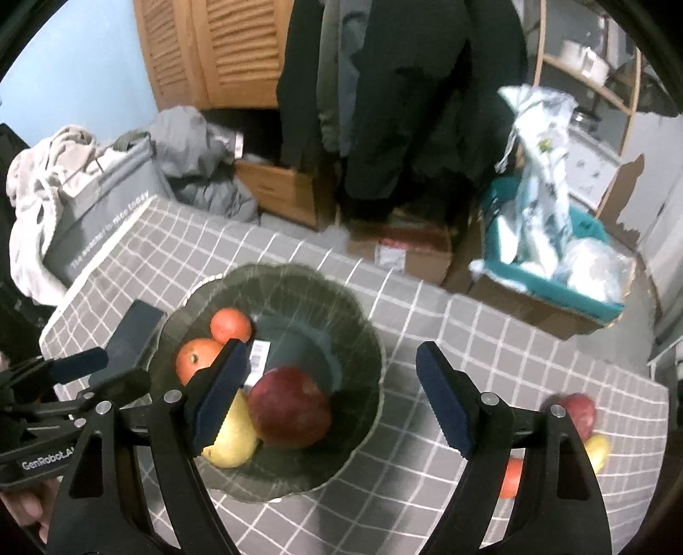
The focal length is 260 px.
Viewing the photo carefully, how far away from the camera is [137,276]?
346 millimetres

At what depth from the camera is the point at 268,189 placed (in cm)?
82.5

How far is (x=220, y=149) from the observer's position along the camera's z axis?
2.231ft

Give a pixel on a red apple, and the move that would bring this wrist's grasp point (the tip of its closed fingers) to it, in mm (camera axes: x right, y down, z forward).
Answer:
[290,409], offset (-31, 63, 48)

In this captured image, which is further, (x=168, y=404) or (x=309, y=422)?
(x=309, y=422)

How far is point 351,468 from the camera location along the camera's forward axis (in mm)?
185

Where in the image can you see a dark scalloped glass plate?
(358, 354)

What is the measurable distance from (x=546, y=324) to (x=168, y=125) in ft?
3.424

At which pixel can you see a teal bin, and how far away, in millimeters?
(555, 273), 357 millimeters

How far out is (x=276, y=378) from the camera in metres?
0.197

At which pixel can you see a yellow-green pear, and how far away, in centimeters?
[234, 439], 17.5 centimeters

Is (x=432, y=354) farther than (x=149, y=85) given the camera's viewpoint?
No

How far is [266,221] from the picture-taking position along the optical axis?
92.5 centimetres

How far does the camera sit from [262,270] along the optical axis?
11.70 inches

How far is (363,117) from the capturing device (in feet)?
1.228

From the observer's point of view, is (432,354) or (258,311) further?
(258,311)

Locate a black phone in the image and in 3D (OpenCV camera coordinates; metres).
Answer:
(128,341), at (-0.279, 0.090, 0.277)

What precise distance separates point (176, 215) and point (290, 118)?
0.305 metres

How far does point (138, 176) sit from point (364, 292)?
49.3 cm

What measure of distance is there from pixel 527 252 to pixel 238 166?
0.865m

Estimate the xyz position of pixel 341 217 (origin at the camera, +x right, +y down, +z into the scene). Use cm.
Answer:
(3.8, -19.7, 86.8)

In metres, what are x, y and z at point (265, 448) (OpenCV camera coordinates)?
(-0.064, 0.169, 0.213)
